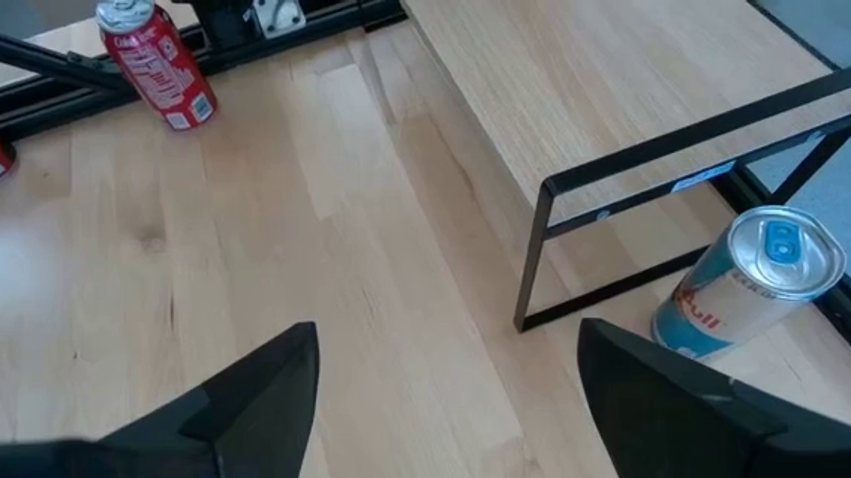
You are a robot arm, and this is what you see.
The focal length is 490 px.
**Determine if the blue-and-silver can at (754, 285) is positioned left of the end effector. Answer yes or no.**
no

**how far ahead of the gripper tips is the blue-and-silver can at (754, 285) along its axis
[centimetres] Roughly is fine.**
13

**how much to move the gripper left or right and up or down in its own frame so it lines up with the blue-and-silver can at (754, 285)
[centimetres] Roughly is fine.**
right: 17, down: 4

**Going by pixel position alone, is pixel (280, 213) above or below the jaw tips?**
above

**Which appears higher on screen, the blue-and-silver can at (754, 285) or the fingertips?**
the blue-and-silver can at (754, 285)

